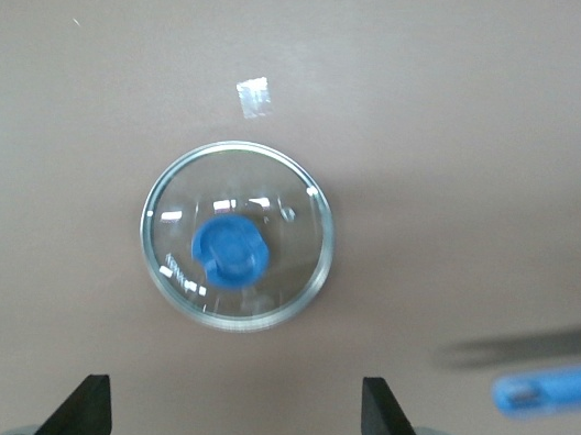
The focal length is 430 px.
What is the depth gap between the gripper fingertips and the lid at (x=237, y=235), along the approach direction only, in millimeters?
around 171 millimeters
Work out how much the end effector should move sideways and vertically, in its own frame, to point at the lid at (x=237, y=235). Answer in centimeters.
1.2 centimeters left, 3.9 centimeters up
